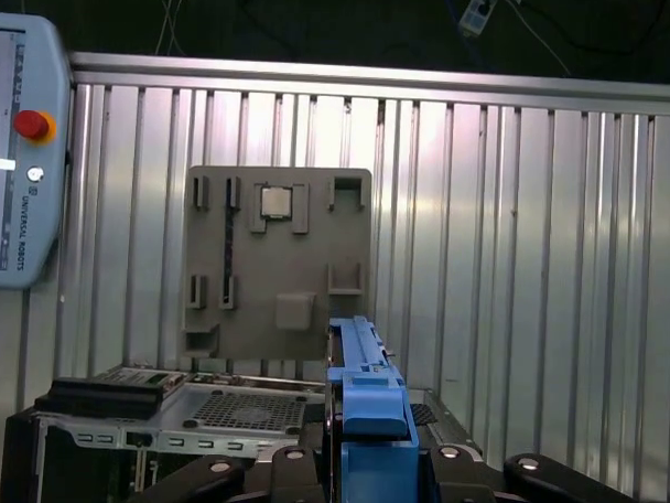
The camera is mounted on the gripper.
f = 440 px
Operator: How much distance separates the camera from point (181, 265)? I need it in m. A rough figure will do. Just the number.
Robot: 0.50
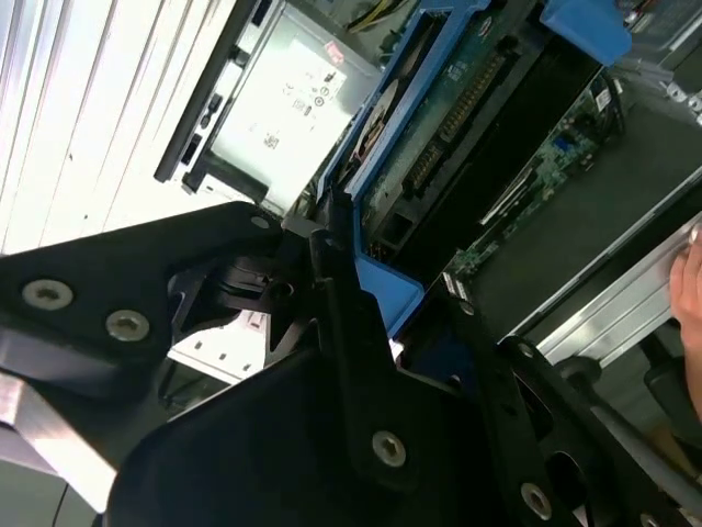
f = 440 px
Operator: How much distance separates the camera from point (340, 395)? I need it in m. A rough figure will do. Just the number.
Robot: 0.07
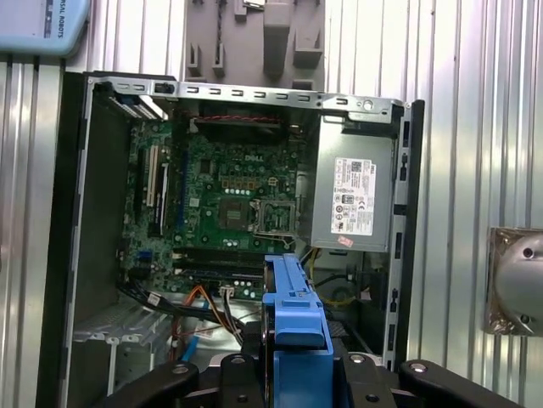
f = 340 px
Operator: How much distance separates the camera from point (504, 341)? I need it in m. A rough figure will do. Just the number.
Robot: 0.51
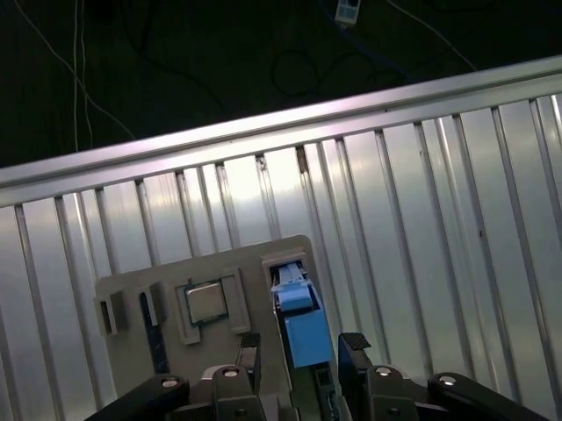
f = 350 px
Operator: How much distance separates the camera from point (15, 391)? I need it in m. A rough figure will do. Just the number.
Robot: 0.33
